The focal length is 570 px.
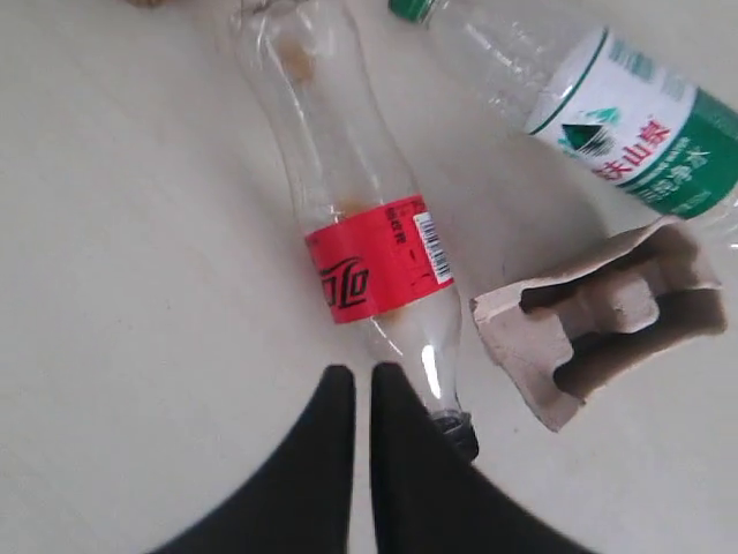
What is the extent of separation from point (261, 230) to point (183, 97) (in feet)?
0.274

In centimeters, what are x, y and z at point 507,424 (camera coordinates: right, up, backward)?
(7.7, -9.4, -31.5)

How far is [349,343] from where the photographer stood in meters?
0.309

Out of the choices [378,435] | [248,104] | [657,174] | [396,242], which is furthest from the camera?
[248,104]

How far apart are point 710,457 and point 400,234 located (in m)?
0.229

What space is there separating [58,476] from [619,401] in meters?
0.301

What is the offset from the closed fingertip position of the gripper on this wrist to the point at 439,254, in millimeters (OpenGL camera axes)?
(35, 32, -147)

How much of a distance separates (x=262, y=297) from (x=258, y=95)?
4.38 inches

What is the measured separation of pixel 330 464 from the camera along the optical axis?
0.080m

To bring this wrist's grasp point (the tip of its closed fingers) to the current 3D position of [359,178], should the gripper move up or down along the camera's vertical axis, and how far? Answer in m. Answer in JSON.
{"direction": "up", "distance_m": 0.074}

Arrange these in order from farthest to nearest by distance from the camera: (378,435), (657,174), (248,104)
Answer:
(248,104)
(657,174)
(378,435)

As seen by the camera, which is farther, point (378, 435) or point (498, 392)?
point (498, 392)

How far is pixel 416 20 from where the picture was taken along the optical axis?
0.990 feet

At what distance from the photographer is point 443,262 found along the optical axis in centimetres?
26.8

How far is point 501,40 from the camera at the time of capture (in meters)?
0.315

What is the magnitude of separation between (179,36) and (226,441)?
8.64 inches

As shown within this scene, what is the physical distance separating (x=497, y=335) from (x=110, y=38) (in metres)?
0.256

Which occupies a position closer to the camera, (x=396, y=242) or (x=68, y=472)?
(x=396, y=242)

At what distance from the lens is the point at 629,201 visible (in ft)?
1.084

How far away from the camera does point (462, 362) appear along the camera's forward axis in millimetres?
315

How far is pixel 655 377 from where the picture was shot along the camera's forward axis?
0.324 metres

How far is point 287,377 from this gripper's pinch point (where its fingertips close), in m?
0.192

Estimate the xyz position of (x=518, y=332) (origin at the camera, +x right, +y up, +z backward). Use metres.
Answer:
(0.072, -0.037, -0.271)

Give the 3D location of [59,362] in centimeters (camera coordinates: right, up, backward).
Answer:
(-15.8, -5.6, -29.4)

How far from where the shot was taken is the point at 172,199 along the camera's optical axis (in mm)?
306

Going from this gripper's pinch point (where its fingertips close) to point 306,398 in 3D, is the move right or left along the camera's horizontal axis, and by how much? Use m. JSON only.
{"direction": "left", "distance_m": 0.032}

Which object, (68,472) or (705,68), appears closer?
(68,472)
